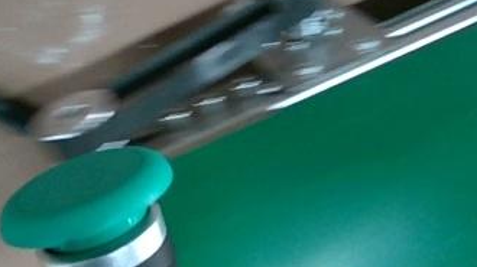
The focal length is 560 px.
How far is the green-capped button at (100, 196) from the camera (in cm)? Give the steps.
True size ≈ 3.8 cm
Edge pixels: (2, 234), (171, 170)
Size in the image = √((171 - 2)² + (234 - 170)²) = 181 px
Depth = focal length × true size / size in the image = 560 × 3.8 / 181 = 11.8 cm
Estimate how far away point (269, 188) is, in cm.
23.0
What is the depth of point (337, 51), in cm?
22.2
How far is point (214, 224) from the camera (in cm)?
23.3
